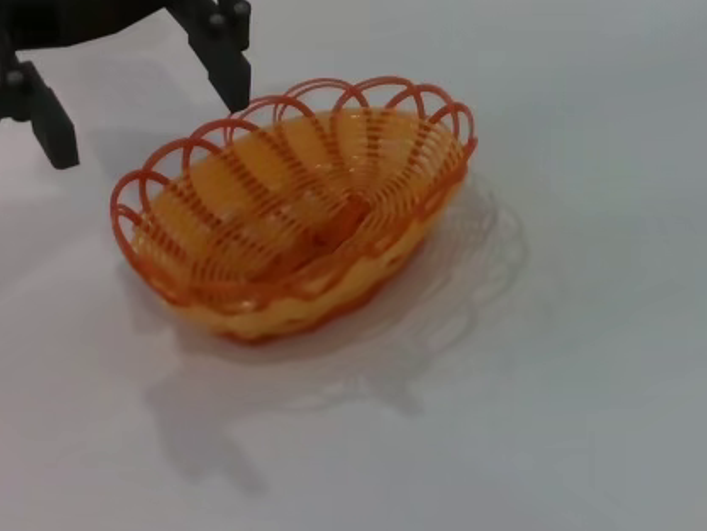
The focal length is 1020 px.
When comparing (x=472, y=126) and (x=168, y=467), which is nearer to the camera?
(x=168, y=467)

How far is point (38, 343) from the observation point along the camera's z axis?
1.368 feet

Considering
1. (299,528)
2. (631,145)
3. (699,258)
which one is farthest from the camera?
(631,145)

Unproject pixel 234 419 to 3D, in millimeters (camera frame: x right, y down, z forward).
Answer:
(-41, 54, 367)

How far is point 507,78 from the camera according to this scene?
59.1 centimetres

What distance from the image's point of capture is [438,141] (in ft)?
1.453

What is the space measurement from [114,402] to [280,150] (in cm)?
14.2

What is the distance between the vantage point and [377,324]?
40.5cm

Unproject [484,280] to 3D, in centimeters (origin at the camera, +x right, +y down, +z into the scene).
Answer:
(5.4, 0.6, 42.2)

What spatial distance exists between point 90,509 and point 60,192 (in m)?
0.223

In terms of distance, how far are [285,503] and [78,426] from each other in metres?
0.087

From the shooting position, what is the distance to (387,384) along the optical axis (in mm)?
375

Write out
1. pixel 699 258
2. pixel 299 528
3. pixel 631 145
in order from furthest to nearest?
1. pixel 631 145
2. pixel 699 258
3. pixel 299 528

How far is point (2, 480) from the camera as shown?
1.165 feet

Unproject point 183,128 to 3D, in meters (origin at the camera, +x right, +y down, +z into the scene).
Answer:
(-0.092, -0.075, 0.571)

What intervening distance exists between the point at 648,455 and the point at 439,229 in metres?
0.159

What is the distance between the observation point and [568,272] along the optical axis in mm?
422

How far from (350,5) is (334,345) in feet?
1.250

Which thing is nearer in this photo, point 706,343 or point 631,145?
point 706,343

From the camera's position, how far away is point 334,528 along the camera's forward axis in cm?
32.1

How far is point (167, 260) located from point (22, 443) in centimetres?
9.2

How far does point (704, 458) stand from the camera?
32.8cm
